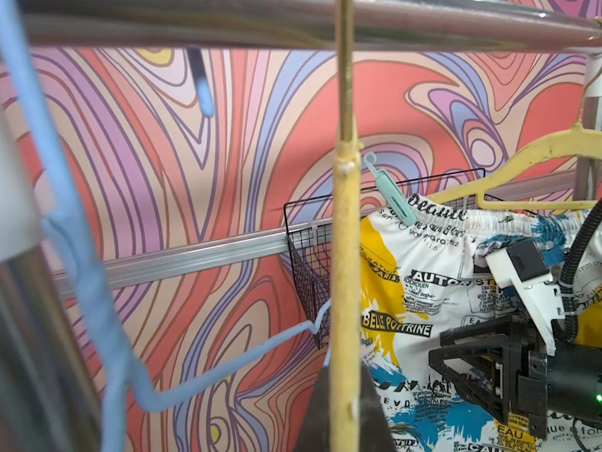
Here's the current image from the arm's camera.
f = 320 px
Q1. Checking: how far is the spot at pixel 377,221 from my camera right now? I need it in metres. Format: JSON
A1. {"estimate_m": 0.335}

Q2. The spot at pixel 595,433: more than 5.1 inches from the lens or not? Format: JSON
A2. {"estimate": true}

